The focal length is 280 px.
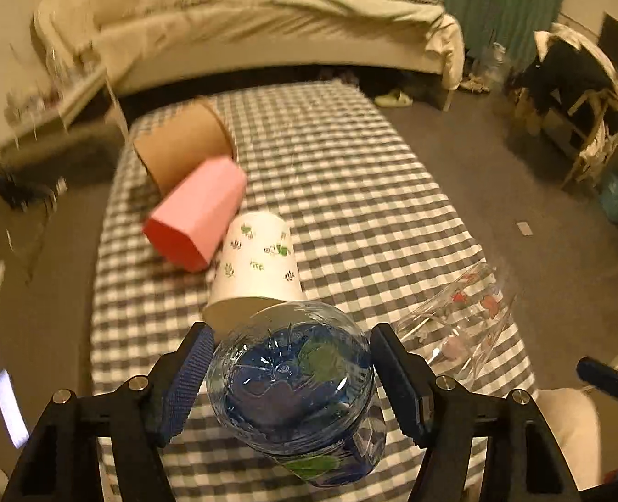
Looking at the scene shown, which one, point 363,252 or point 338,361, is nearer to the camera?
point 338,361

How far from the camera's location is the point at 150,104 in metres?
1.307

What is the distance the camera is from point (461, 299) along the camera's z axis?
233 mm

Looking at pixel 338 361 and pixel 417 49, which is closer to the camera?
pixel 338 361

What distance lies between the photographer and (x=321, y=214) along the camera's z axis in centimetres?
27.7

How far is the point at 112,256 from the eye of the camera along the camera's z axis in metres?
0.236

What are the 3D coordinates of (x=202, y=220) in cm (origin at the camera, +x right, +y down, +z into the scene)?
(-8.0, -2.3, 20.3)

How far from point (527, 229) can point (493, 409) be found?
1283mm

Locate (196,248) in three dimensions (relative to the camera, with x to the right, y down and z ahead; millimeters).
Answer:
(-84, -2, 200)

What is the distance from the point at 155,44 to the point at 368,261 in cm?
132.7

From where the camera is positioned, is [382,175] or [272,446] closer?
[272,446]

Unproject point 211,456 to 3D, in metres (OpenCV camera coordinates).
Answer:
(-0.068, 0.149, 0.156)

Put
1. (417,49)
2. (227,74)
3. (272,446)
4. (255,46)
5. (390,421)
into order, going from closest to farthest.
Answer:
(272,446)
(390,421)
(255,46)
(417,49)
(227,74)

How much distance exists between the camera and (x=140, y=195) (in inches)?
11.00

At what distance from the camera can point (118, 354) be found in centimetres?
18.7

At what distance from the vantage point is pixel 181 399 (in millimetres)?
72

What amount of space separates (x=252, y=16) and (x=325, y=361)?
1.332 meters

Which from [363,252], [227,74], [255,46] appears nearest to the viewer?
[363,252]

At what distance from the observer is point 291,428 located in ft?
0.261

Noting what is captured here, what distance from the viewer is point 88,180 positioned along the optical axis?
1.860 feet

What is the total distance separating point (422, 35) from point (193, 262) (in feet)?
4.885

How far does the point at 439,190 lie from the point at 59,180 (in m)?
0.885

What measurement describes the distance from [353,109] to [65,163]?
0.716 meters
